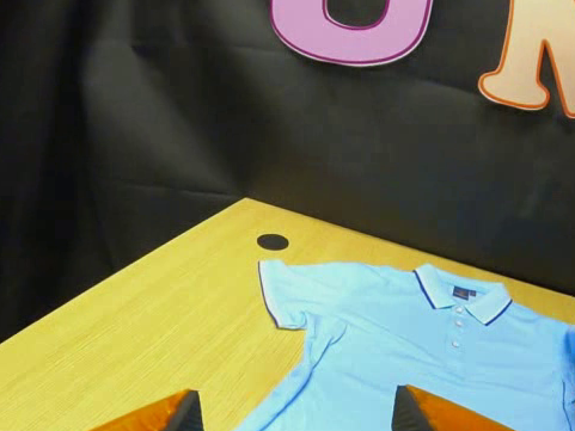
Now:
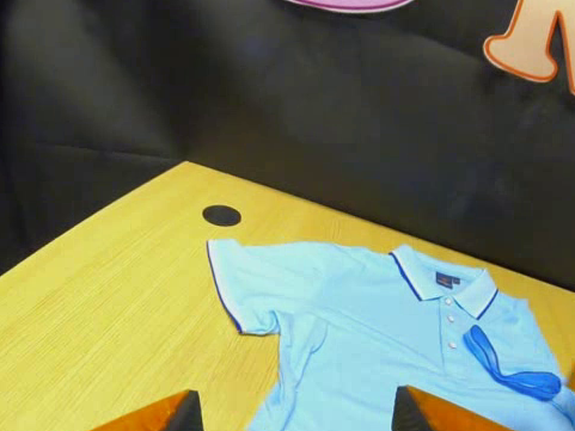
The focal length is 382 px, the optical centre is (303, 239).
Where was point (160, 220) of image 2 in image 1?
[221, 246]
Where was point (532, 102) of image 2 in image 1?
[532, 128]
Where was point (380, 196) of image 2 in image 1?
[408, 222]
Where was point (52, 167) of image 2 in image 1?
[131, 203]
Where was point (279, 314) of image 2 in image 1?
[308, 314]
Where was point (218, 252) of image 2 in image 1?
[266, 269]
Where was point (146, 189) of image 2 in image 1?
[211, 221]
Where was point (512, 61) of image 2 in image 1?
[506, 94]
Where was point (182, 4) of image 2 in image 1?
[229, 65]
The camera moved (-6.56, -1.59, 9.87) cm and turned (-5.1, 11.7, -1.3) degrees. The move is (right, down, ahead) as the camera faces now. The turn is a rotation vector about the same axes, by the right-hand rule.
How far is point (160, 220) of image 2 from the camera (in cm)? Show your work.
In image 1: (221, 246)
Lens distortion: too large to triangulate
Depth ≈ 46.4 cm
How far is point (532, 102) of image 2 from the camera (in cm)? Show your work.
In image 1: (532, 128)
Lens distortion: too large to triangulate
Depth ≈ 42.5 cm
